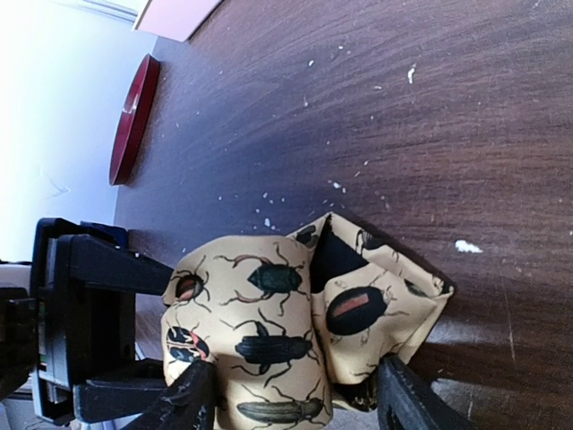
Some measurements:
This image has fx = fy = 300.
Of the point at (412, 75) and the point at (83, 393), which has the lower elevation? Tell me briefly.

The point at (412, 75) is lower.

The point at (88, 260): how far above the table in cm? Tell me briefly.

Its height is 8.8 centimeters.

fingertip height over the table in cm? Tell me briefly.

The drop is 2.8 centimeters.

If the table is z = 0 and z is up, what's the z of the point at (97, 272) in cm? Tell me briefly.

Its height is 8.4 centimeters.

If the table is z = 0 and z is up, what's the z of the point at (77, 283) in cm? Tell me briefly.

Its height is 9.2 centimeters.

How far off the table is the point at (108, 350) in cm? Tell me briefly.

It's 7.4 centimeters up.

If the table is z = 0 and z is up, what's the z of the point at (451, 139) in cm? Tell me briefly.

It's 0.0 centimeters up.

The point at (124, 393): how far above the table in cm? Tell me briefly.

It's 7.4 centimeters up.

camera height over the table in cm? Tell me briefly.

The camera is at 9.5 centimeters.

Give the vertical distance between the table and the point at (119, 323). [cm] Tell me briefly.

It's 6.7 centimeters up.

